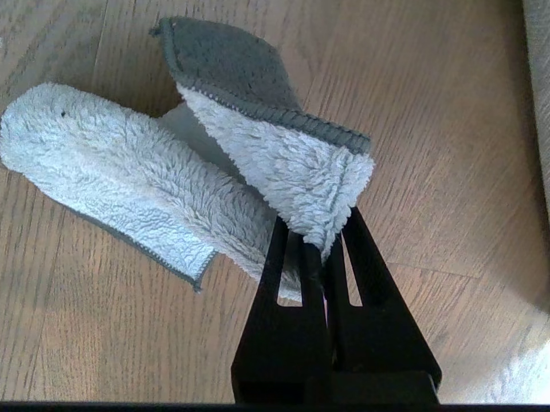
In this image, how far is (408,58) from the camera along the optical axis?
0.936 ft

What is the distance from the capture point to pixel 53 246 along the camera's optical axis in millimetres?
255

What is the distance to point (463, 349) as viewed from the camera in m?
0.42

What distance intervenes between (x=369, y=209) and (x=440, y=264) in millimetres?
106

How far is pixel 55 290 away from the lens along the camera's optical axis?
26.4 cm

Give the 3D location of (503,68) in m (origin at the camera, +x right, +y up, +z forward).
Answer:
(0.196, 0.117, 0.312)

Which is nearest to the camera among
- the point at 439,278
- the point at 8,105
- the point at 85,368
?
the point at 8,105

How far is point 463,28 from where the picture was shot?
290mm

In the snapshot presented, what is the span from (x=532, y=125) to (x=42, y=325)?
1.454 ft

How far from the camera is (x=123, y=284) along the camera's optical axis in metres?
0.28

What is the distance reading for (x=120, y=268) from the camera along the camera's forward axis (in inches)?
10.74

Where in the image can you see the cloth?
(145, 183)

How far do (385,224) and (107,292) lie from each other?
0.23 meters

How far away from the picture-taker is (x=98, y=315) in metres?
0.28

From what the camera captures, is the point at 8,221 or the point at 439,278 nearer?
the point at 8,221

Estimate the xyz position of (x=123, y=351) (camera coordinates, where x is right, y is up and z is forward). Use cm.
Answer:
(-11.9, -11.5, 29.1)

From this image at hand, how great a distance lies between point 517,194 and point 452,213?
7.7 centimetres

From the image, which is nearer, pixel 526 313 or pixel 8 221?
pixel 8 221
